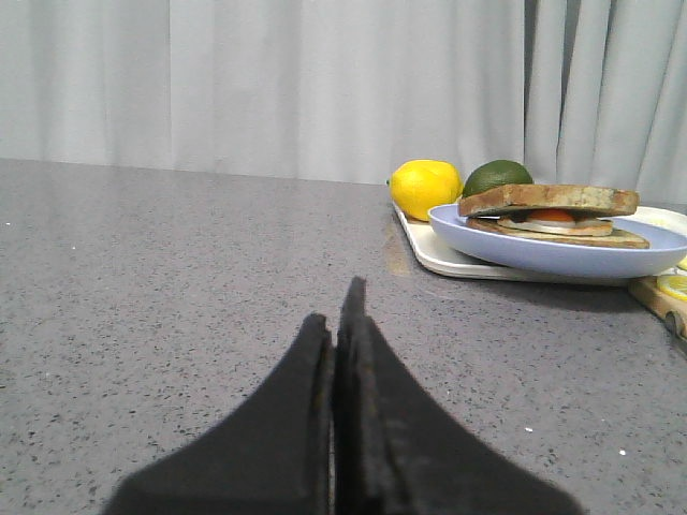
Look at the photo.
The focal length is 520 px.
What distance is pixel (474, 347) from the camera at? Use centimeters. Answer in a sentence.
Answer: Seen from the camera, pixel (474, 347) lies at a depth of 34.6 cm.
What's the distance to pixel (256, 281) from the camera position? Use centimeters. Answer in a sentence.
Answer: The distance from the camera to pixel (256, 281) comes out to 42.0 cm.
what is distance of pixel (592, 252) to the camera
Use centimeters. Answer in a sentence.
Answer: The estimated depth of pixel (592, 252) from the camera is 38.1 cm.
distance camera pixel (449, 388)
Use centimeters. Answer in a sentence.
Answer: From where the picture was taken, pixel (449, 388) is about 29.7 cm away.
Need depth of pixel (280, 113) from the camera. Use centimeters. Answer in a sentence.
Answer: Measured from the camera, pixel (280, 113) is 76.9 cm away.
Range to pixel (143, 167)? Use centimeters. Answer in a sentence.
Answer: The distance between the lens and pixel (143, 167) is 78.9 cm.
